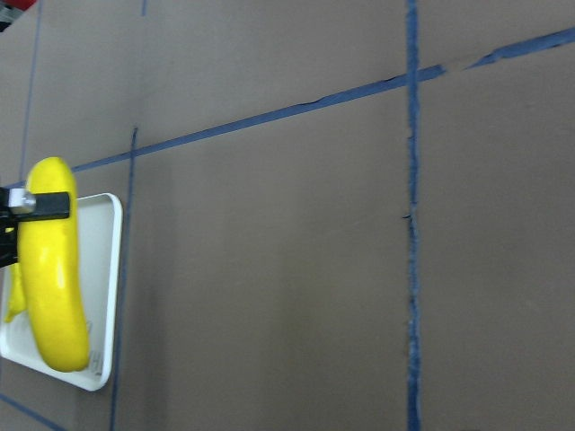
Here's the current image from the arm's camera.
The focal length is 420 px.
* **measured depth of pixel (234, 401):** 16.3 in
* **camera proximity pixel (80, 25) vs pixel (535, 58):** Pixel (535, 58)
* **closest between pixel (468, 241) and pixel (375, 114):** Pixel (468, 241)
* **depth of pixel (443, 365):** 11.7 in
